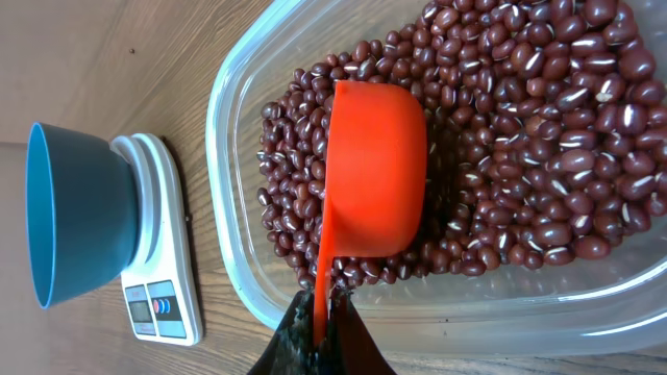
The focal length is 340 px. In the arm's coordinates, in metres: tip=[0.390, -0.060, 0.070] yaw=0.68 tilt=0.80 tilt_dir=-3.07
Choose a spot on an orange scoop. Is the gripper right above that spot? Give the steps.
Orange scoop: at (376, 149)
Spot straight below the gripper: (388, 285)
Error right in the image ≈ 0.011 m, ignoring height (the point only appears left of the landing spot because of the viewpoint)
Error up in the image ≈ 0.045 m
Image right, in the arm's axes = (cos(yaw), sin(yaw)) = (cos(0.68), sin(0.68)) = (0.778, 0.629)
Image up, in the arm's axes = (-sin(yaw), cos(yaw)) = (-0.629, 0.778)
Move = error right × image right + error up × image up = 0.011 × (0.778, 0.629) + 0.045 × (-0.629, 0.778) = (-0.020, 0.042) m
New position = tip + move = (0.390, -0.060) + (-0.020, 0.042) = (0.370, -0.018) m
Distance to move = √((-0.020)² + 0.042²) = 0.047 m
Lined up (within 0.02 m)? 0.047 ≥ 0.02, so no
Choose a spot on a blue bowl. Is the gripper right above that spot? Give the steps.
Blue bowl: at (81, 213)
Spot straight below the gripper: (388, 285)
Error right in the image ≈ -0.254 m
Error up in the image ≈ 0.013 m
Image right, in the arm's axes = (cos(yaw), sin(yaw)) = (cos(0.68), sin(0.68)) = (0.778, 0.629)
Image up, in the arm's axes = (-sin(yaw), cos(yaw)) = (-0.629, 0.778)
Move = error right × image right + error up × image up = -0.254 × (0.778, 0.629) + 0.013 × (-0.629, 0.778) = (-0.206, -0.150) m
New position = tip + move = (0.390, -0.060) + (-0.206, -0.150) = (0.184, -0.210) m
Distance to move = √((-0.206)² + (-0.150)²) = 0.255 m
Lined up (within 0.02 m)? 0.255 ≥ 0.02, so no
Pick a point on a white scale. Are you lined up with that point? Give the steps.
White scale: at (158, 281)
Spot straight below the gripper: (388, 285)
Error right in the image ≈ -0.276 m
Error up in the image ≈ -0.060 m
Image right, in the arm's axes = (cos(yaw), sin(yaw)) = (cos(0.68), sin(0.68)) = (0.778, 0.629)
Image up, in the arm's axes = (-sin(yaw), cos(yaw)) = (-0.629, 0.778)
Move = error right × image right + error up × image up = -0.276 × (0.778, 0.629) + (-0.060) × (-0.629, 0.778) = (-0.177, -0.220) m
New position = tip + move = (0.390, -0.060) + (-0.177, -0.220) = (0.213, -0.280) m
Distance to move = √((-0.177)² + (-0.220)²) = 0.282 m
Lined up (within 0.02 m)? 0.282 ≥ 0.02, so no
